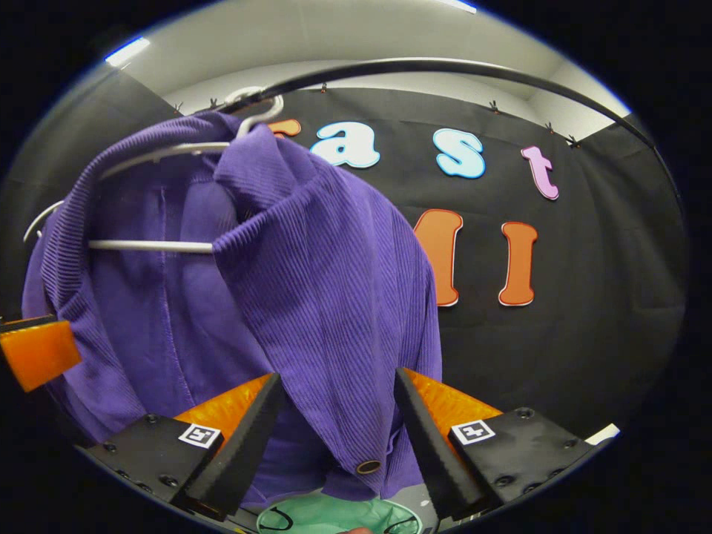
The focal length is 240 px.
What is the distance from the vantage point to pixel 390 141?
0.732 m

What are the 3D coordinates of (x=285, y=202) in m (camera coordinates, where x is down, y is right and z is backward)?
(-0.051, -0.048, -0.155)

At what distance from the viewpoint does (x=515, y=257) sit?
2.237 feet

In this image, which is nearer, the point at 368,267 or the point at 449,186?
the point at 368,267

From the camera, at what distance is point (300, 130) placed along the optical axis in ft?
2.453

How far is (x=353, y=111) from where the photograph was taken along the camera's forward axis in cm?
75.4

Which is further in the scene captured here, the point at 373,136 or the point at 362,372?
the point at 373,136

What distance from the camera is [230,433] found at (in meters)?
0.064

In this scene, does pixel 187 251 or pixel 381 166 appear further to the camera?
pixel 381 166

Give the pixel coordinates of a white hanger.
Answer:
[155,245]

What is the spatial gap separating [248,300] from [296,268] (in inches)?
1.76

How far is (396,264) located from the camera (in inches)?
8.33

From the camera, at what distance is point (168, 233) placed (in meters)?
0.152

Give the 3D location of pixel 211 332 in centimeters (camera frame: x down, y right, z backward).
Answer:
(6.2, -11.9, -16.5)

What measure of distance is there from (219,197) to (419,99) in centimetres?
104.3

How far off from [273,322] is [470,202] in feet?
2.474

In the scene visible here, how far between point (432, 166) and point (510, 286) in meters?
0.523

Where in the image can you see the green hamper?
(333, 515)

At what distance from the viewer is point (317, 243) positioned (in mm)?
175
